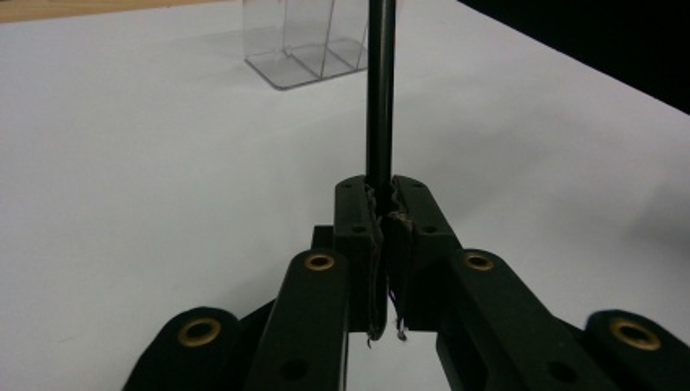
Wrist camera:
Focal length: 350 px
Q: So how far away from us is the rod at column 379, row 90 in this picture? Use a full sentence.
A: Along the camera's viewing axis, the rod at column 379, row 90 is 10.1 cm out.
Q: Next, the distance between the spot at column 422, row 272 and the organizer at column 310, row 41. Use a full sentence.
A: The distance separating the spot at column 422, row 272 and the organizer at column 310, row 41 is roughly 23.9 cm.
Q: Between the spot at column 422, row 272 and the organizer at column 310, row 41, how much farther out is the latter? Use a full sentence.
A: The camera's distance to the organizer at column 310, row 41 is greater than its distance to the spot at column 422, row 272 by 19.1 cm.
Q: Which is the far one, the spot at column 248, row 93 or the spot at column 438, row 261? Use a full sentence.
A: When the spot at column 248, row 93 and the spot at column 438, row 261 are compared by camera distance, the farther is the spot at column 248, row 93.
